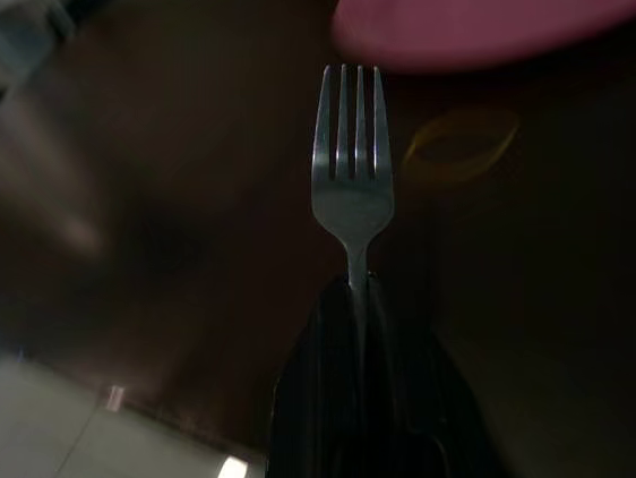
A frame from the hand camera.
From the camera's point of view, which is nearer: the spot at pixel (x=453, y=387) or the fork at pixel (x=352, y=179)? The spot at pixel (x=453, y=387) is the nearer one.
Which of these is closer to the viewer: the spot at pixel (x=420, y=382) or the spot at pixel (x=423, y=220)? Closer: the spot at pixel (x=420, y=382)
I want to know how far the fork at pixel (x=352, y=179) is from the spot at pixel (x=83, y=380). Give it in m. My estimate is 0.159 m.
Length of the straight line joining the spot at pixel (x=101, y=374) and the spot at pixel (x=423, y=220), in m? Close to 0.149 m.
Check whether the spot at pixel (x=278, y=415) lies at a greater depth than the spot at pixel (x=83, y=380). nope
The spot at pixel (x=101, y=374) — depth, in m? Looks like 0.196 m.
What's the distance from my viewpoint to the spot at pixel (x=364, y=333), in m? Depth: 0.080 m.
